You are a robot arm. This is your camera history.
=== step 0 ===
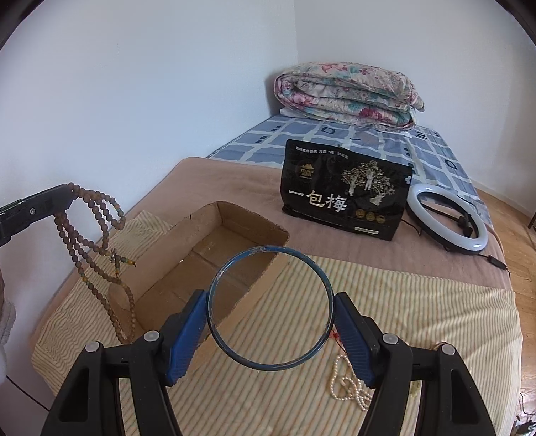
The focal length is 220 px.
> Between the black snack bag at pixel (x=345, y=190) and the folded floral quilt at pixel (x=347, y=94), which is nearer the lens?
the black snack bag
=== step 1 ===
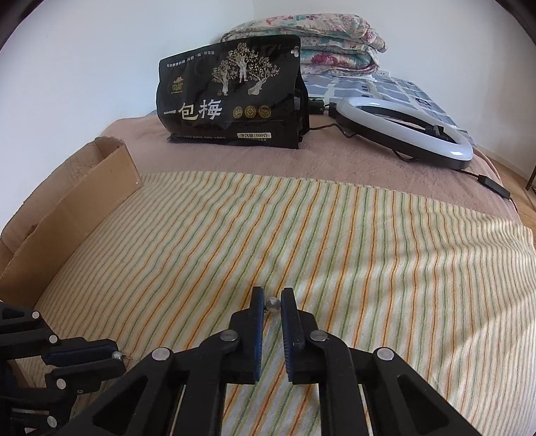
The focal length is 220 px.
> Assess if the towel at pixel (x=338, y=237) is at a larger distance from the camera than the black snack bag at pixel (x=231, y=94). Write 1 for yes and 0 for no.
0
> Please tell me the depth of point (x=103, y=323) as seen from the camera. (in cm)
about 12.0 cm
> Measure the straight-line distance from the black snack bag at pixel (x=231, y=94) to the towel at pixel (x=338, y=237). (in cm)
about 22.6 cm
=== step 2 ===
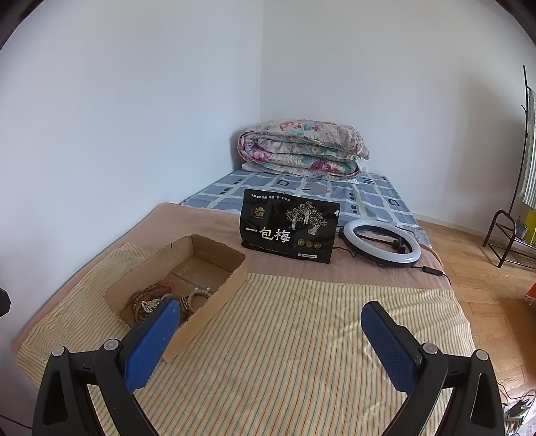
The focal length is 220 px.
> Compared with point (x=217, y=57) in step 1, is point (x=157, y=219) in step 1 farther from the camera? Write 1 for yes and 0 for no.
0
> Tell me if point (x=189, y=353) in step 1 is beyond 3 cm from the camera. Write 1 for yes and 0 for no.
1
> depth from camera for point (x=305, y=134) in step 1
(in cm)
about 29.8 cm
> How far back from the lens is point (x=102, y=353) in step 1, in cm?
about 9.0 cm
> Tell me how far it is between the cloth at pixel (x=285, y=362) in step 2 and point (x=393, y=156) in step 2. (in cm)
about 164.8 cm
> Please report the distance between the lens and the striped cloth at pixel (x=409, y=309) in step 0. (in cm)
about 26.3 cm
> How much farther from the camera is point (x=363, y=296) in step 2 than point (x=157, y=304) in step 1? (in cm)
27.4 cm
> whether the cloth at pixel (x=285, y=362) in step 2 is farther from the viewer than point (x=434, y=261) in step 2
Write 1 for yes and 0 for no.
0
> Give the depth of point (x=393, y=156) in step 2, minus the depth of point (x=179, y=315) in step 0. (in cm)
135.5 cm
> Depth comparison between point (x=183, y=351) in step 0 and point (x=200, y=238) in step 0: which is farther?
point (x=200, y=238) in step 0
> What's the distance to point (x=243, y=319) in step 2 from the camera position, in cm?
about 35.7 cm
